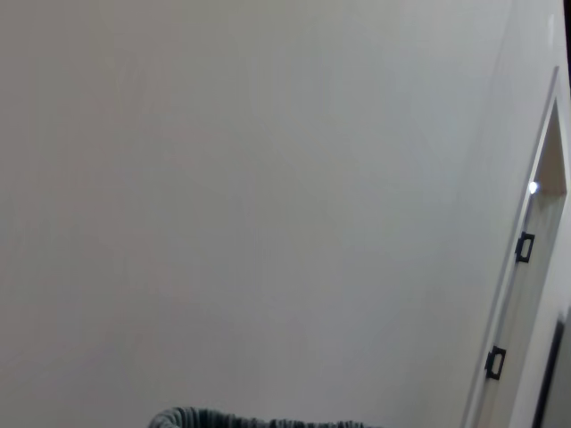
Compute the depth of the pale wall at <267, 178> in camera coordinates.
49.1 centimetres
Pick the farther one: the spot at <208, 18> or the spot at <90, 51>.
The spot at <208, 18>
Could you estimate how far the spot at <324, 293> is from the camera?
61.2 centimetres
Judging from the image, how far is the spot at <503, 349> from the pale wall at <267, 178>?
269.2 centimetres
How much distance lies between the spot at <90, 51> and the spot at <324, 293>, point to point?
37.7 centimetres
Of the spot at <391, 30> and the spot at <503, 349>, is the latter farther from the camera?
Yep
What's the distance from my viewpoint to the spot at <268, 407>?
54.5 centimetres
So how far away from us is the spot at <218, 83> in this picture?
42.5 centimetres
